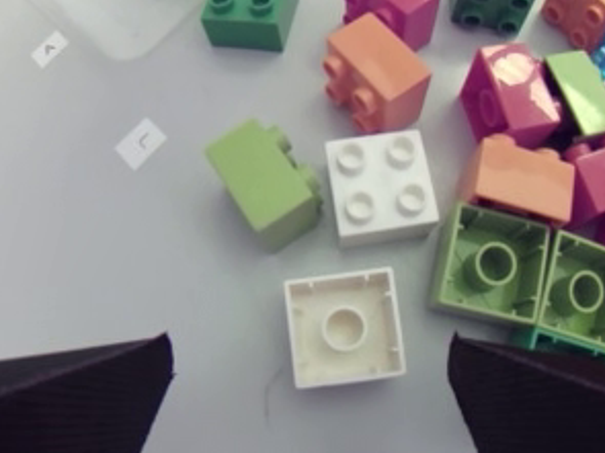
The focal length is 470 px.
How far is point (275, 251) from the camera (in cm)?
15.7
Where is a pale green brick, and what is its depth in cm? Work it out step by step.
Pixel: (263, 181)
Edges: (235, 202), (296, 162)
Span in pixels = sqrt((296 - 235)**2 + (202 - 162)**2) = 73 px
Real span ~ 2.1 cm
Depth = focal length * real span / span in pixels = 470 * 2.1 / 73 = 13.5 cm
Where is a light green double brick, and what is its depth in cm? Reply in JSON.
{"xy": [534, 273], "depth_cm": 13.0}
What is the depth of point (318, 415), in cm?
14.5
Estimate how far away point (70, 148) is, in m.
0.176
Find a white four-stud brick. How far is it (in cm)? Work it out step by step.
Pixel: (382, 185)
Edges: (374, 135), (390, 239)
Span in pixels = sqrt((390 - 374)**2 + (239 - 135)**2) = 105 px
Real span ~ 3.3 cm
Depth = focal length * real span / span in pixels = 470 * 3.3 / 105 = 14.8 cm
